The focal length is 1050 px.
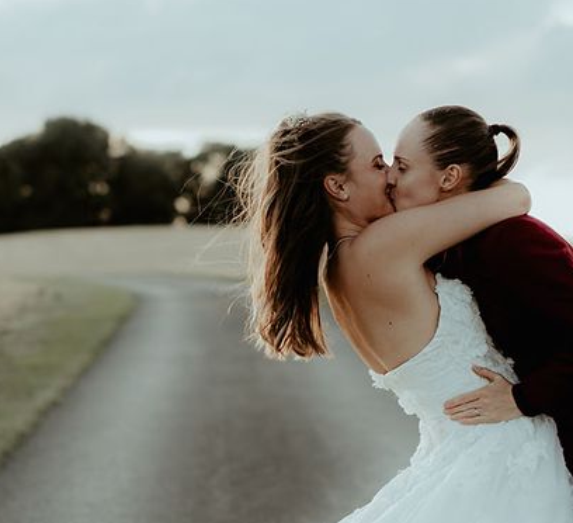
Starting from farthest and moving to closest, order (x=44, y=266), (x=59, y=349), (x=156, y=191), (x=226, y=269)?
1. (x=156, y=191)
2. (x=44, y=266)
3. (x=226, y=269)
4. (x=59, y=349)

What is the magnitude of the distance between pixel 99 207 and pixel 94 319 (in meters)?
53.8

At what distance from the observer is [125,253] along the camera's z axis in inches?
2303

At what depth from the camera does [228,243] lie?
4.80 metres

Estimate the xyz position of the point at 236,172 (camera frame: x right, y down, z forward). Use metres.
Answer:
(-0.20, -0.35, 4.15)

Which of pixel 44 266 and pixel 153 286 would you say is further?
pixel 44 266

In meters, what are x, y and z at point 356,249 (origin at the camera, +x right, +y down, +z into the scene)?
(0.22, -0.04, 3.30)

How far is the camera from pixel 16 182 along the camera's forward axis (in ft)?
246

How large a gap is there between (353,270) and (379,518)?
2.65ft

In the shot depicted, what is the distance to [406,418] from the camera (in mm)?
11534

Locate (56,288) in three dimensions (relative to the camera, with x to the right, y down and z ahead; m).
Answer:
(-7.64, 0.91, 34.55)

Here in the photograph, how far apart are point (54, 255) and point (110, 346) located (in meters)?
42.0

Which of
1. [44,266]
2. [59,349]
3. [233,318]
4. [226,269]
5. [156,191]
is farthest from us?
[156,191]

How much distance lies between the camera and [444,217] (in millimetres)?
3225

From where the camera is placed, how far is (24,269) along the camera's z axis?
5520cm

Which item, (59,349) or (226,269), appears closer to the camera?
(59,349)

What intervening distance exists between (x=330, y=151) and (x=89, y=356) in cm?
1377

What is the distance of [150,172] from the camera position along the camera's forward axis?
75.5 m

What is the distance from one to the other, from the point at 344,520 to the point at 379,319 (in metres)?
0.73

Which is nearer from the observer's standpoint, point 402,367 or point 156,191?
point 402,367

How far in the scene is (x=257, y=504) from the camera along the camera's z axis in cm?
794

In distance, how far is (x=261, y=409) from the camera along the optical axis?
1228 centimetres

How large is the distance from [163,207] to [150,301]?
4667cm
